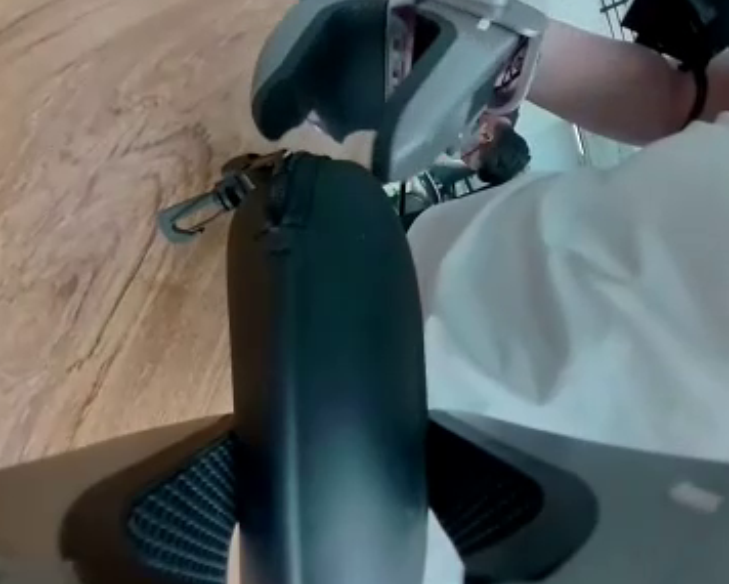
the point at (x=363, y=503) camera distance: 6.9 cm
distance from camera to the point at (x=416, y=371): 8.7 cm
the point at (x=89, y=376) range from camera: 10.1 cm
proximity winner the point at (x=246, y=123) vs the point at (x=72, y=355): the point at (x=72, y=355)
the point at (x=181, y=359) distance to camera: 13.7 cm
viewer distance to the point at (x=78, y=27): 9.7 cm
